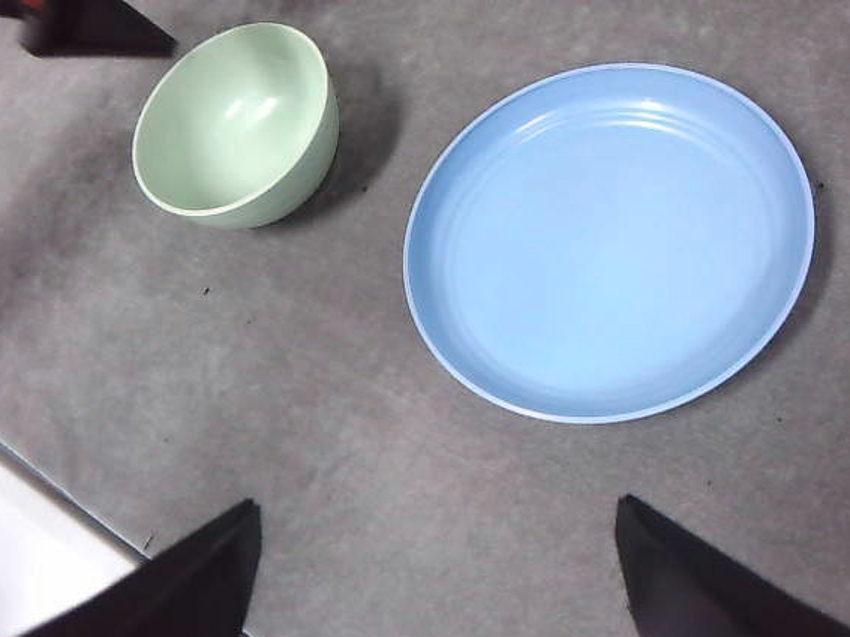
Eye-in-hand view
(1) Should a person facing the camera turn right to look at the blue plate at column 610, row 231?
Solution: no
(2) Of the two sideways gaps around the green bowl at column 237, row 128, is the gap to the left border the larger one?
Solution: no
